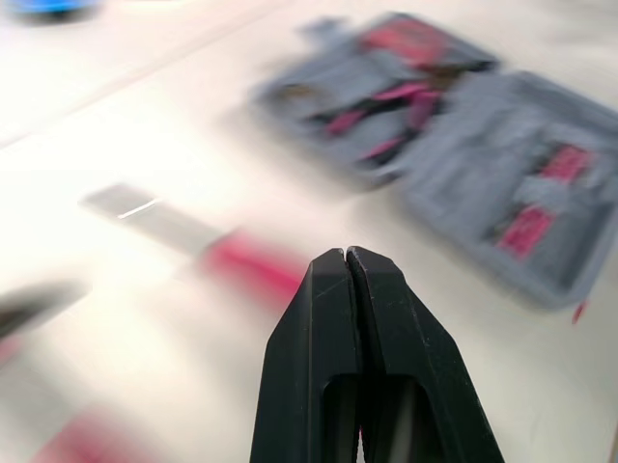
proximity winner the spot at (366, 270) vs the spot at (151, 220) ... spot at (366, 270)
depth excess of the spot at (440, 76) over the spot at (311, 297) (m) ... 0.254
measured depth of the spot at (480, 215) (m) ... 0.246
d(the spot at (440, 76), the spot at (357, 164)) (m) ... 0.134
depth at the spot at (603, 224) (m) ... 0.246
